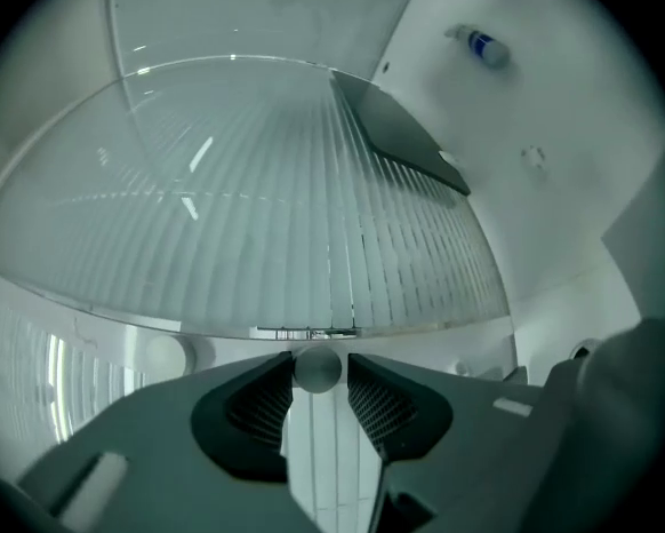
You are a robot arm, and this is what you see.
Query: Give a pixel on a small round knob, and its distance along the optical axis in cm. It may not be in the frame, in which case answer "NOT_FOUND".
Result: (x=320, y=368), 9 centimetres
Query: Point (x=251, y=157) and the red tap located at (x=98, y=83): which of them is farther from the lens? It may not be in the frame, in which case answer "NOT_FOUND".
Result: NOT_FOUND
